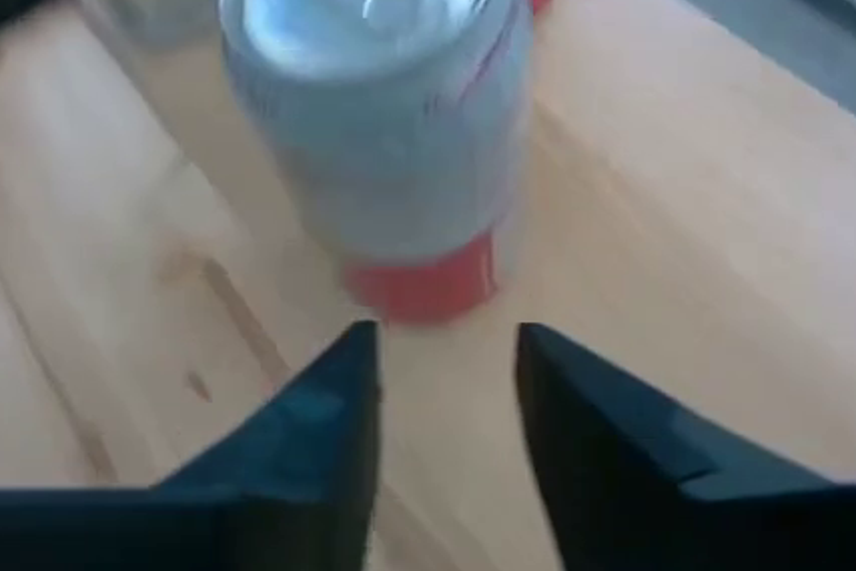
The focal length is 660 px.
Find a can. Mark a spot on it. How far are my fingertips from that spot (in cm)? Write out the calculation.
Where the fingertips would meet: at (464, 360), depth ≈ 10.9 cm
Can: at (375, 9), depth ≈ 12.8 cm
Forward = object depth - fingertip depth = 12.8 - 10.9 = 1.9 cm
Right of the fingertips ≈ -1.5 cm
Down from the fingertips ≈ -6.6 cm
Total distance = √(forward² + right² + down²) = √(1.9² + (-1.5)² + (-6.6)²) = 7.0 cm
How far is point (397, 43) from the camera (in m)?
0.125
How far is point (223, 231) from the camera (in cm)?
41.9
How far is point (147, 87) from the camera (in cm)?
28.1
